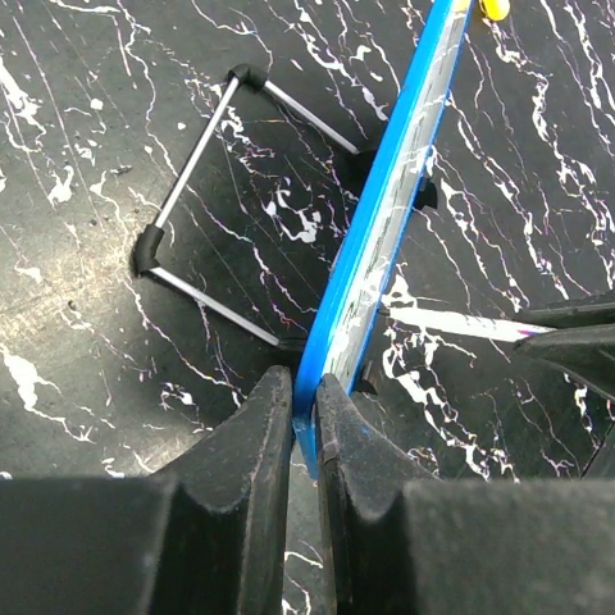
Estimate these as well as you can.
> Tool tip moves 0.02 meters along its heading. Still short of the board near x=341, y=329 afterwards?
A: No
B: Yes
A: No
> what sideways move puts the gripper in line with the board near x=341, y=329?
right 0.011 meters
